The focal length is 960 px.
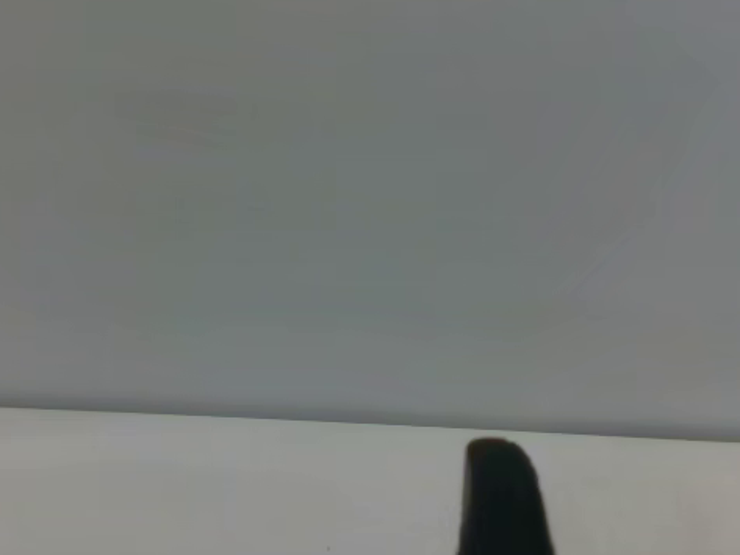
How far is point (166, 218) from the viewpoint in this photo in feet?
2.07

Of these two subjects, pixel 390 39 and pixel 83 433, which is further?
pixel 83 433

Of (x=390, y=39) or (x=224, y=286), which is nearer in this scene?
(x=390, y=39)

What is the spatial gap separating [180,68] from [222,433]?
0.30 meters

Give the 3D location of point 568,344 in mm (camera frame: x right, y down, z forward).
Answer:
(153, 52, 741)

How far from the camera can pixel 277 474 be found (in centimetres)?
72.4

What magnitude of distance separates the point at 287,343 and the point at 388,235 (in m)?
0.12

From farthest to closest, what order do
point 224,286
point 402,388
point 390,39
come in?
point 402,388
point 224,286
point 390,39

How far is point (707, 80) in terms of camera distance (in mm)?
601

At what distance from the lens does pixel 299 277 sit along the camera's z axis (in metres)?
0.67

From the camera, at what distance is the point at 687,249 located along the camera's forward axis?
689 millimetres

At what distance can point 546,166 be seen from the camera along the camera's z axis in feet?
2.07

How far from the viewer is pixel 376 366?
29.09 inches

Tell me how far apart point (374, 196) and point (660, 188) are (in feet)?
0.63

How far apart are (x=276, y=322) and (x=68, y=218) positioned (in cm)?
16.6

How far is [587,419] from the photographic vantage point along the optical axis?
801 millimetres

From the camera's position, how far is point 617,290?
708mm

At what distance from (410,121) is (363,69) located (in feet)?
0.15

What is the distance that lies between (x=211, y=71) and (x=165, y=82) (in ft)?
0.10

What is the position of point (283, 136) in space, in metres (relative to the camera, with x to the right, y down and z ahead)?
(-0.054, -0.088, 0.598)

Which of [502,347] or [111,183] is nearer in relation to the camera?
[111,183]

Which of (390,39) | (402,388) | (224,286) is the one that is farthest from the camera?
(402,388)

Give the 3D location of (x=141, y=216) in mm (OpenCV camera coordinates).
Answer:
(-150, -40, 629)
